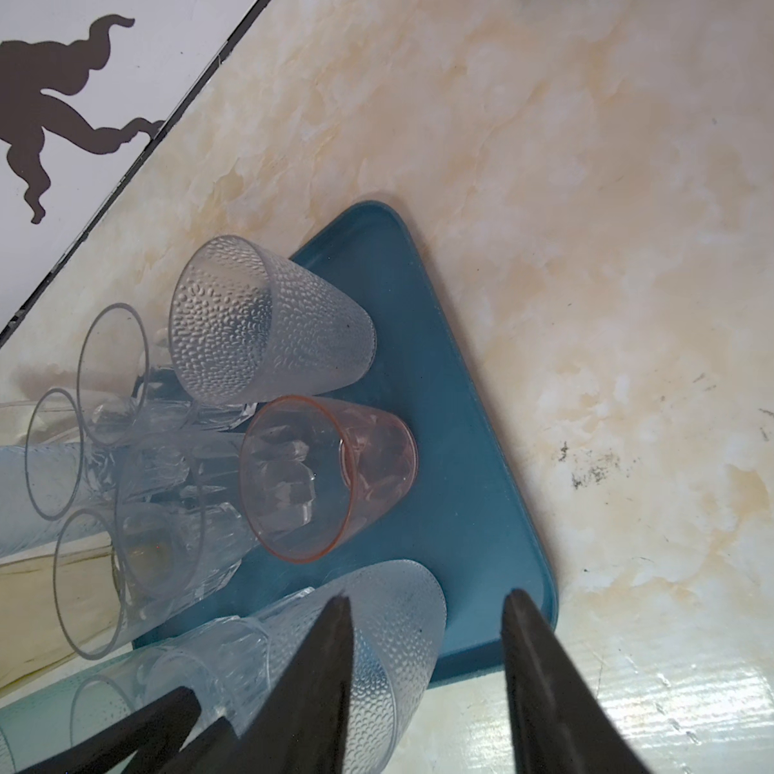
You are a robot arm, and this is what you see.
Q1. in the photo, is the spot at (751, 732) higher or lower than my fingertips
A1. lower

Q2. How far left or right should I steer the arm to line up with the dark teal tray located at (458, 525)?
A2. right 0.6 in

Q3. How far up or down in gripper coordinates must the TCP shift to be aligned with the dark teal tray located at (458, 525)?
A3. down 4.0 in

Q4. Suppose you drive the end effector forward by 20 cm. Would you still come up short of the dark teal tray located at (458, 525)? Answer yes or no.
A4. no

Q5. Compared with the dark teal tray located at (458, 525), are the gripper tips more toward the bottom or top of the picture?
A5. bottom

